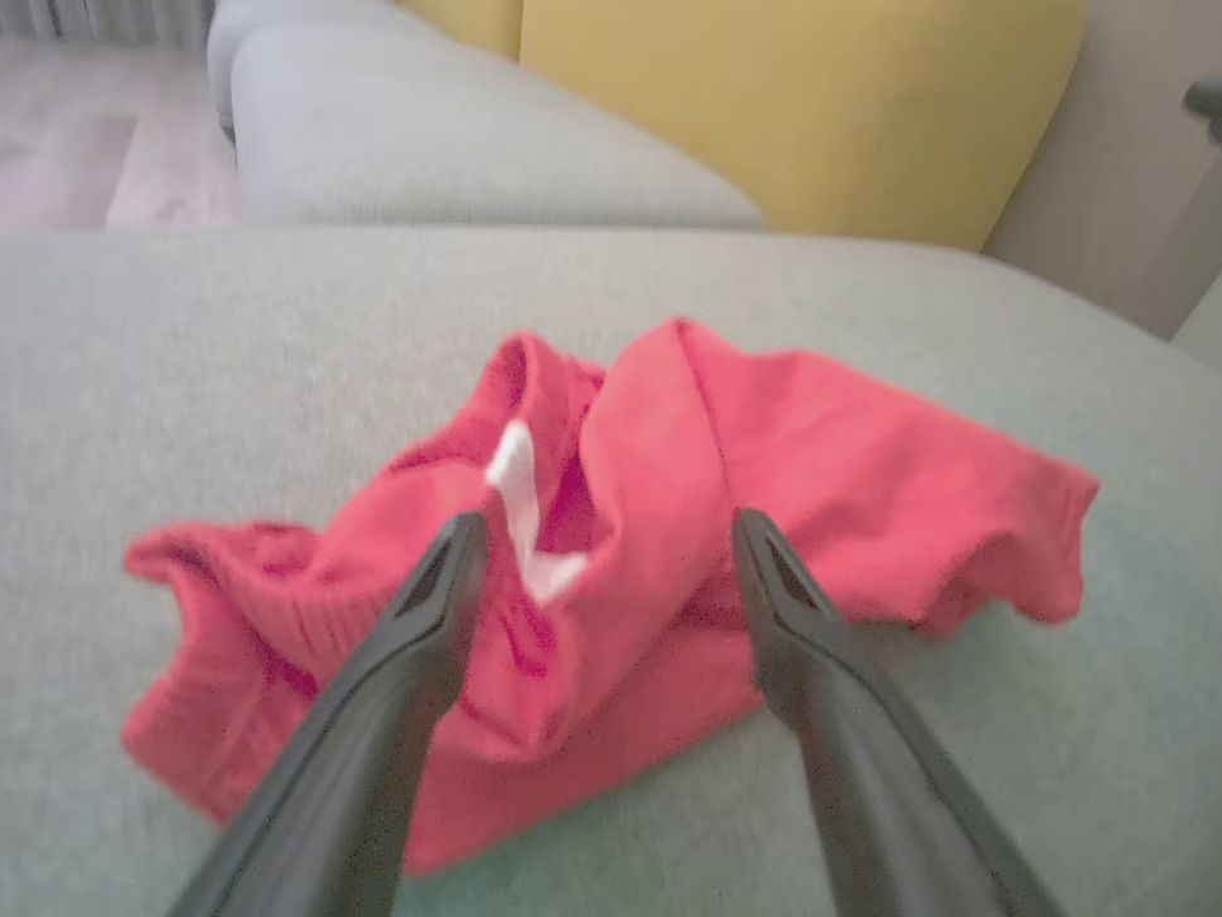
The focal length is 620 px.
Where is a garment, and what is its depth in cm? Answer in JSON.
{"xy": [605, 462], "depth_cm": 14.4}
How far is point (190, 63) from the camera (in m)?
2.440
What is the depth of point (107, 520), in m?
0.173
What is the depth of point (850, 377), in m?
0.181
